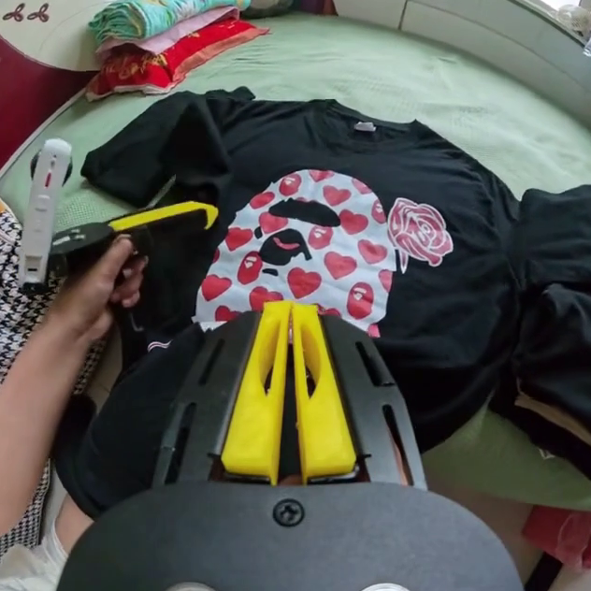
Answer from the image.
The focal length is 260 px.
> When you look at this picture and think about how far things are from the camera, which would you say is nearer, the spot at pixel (391,174) or the spot at pixel (184,312)?
spot at pixel (184,312)
> 420 millimetres: is the spot at pixel (252,295) farther than that from the camera?
No
> How far does the spot at pixel (307,167) lie from the point of view of this shot in millimeters?
345
